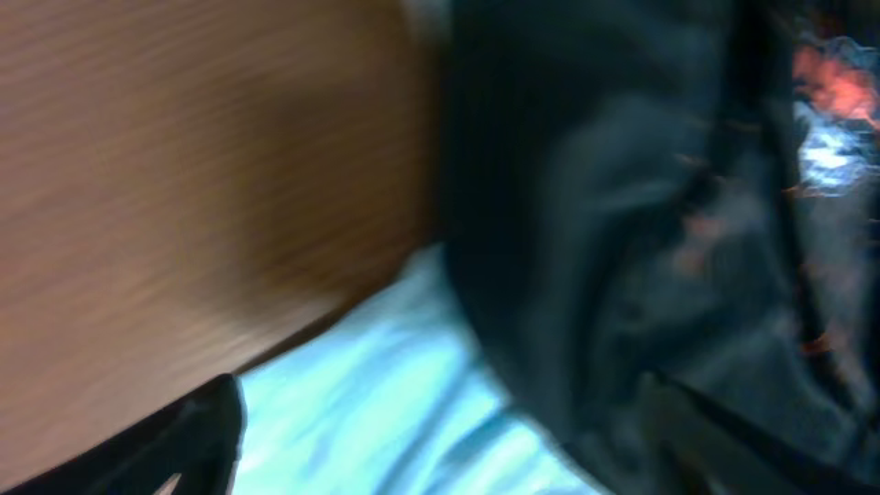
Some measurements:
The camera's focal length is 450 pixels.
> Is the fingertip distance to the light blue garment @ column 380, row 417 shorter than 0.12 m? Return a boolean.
true
